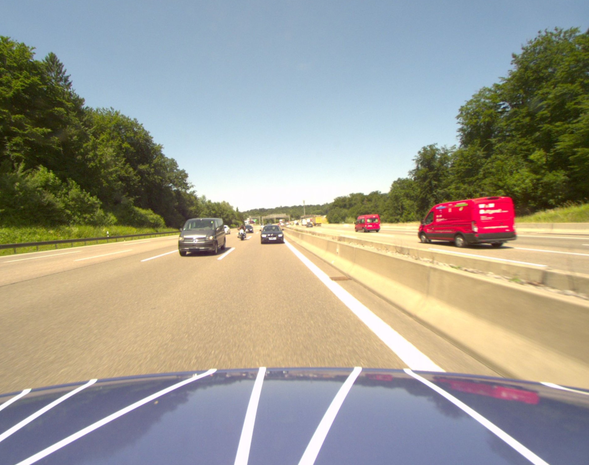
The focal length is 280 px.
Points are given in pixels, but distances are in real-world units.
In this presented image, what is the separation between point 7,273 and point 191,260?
7.05 meters

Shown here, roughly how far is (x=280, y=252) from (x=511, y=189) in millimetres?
42346

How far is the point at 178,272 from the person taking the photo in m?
9.68

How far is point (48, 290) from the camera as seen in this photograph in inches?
279

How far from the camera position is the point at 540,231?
11.5 metres

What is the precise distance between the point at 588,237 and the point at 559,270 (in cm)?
389

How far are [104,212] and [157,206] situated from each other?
3264cm

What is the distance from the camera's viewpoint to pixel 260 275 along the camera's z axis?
8922mm

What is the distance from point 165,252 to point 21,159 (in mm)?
27531

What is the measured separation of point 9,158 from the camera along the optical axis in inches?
1112

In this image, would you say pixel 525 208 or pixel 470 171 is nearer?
pixel 525 208

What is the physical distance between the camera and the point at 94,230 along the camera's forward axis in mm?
33028

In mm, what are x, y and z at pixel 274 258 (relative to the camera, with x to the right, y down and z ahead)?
(-1065, 1187, 13001)

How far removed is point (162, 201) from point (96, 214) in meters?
37.9

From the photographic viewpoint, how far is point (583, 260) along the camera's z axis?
37.1 ft

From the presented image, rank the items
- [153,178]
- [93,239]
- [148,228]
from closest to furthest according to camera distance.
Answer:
[93,239], [148,228], [153,178]

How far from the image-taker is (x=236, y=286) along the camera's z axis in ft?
24.4

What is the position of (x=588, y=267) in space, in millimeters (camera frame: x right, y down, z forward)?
(8957, 1055, 9950)

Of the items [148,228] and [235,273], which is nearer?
[235,273]

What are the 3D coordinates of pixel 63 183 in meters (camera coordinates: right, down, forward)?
(-29.29, -6.15, 32.16)

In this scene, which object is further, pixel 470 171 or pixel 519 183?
pixel 470 171

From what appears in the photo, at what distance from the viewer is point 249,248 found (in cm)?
1823

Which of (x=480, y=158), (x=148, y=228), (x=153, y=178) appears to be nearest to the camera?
(x=148, y=228)
